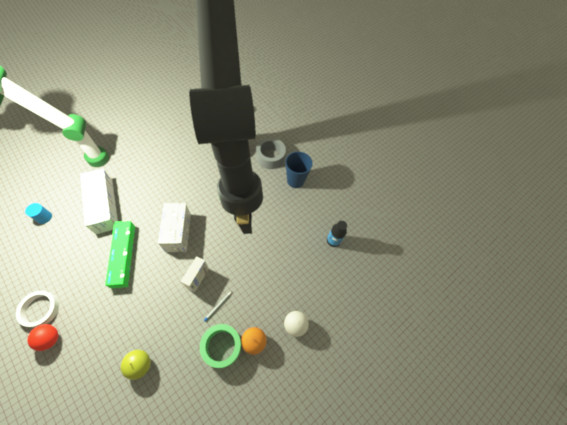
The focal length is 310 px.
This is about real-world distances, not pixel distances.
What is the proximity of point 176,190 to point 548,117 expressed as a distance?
5.136ft

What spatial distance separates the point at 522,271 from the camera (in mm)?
1010

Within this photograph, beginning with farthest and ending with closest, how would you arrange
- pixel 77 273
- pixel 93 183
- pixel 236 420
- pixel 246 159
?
pixel 93 183, pixel 77 273, pixel 236 420, pixel 246 159

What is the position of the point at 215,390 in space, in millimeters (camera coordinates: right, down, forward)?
(-176, 459, 805)

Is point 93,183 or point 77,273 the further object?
point 93,183

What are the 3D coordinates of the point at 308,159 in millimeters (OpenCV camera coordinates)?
(83, -177, 1034)

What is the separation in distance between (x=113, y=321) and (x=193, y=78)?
3.202ft

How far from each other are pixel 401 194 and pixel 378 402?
0.659m

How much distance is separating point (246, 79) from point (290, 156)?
1.682ft

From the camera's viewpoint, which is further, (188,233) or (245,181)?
(188,233)

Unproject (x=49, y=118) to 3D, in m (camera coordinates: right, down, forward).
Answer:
(-0.666, -0.267, 0.888)

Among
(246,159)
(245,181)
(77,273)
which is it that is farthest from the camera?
(77,273)

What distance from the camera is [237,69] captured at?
1.329 feet

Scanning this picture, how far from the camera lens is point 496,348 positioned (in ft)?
2.944

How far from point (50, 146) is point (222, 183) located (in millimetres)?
955

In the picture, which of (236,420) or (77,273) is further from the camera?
(77,273)

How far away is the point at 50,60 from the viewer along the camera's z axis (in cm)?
130.5

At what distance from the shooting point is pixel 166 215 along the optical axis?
0.936 metres

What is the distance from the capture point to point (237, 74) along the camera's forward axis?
15.86 inches

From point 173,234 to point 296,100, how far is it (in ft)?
2.463

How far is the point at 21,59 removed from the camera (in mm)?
1298

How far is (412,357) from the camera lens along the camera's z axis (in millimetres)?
872

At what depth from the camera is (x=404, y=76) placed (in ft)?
4.607
